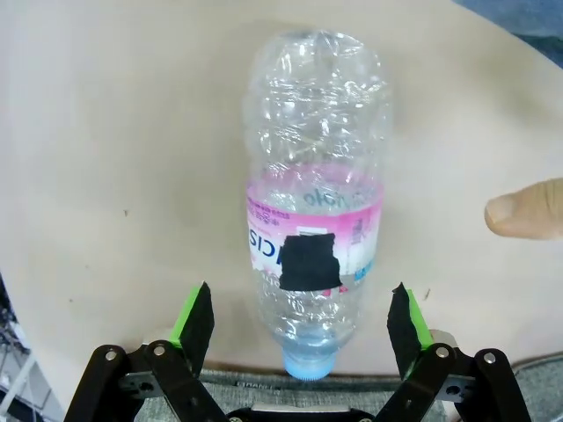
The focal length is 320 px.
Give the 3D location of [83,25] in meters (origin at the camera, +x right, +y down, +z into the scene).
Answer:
(-0.102, -0.095, 0.117)

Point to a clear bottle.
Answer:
[318,194]

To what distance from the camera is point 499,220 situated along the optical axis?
78 millimetres

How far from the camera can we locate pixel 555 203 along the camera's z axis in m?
0.06

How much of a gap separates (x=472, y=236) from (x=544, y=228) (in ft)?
0.38

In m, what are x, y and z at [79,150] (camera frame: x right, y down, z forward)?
(-0.111, -0.034, 0.144)

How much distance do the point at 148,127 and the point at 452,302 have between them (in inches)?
8.57

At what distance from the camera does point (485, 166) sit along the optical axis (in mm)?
155

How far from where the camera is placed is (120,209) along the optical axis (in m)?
0.16

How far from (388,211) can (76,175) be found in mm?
173

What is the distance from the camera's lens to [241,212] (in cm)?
16.2

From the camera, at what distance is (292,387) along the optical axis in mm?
207

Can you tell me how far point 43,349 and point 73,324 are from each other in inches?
2.85

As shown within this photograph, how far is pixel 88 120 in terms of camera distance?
13.8cm

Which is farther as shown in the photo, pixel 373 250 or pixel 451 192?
pixel 451 192

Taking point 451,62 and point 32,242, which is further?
point 32,242

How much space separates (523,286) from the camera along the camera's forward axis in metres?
0.20

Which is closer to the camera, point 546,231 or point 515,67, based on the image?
point 546,231
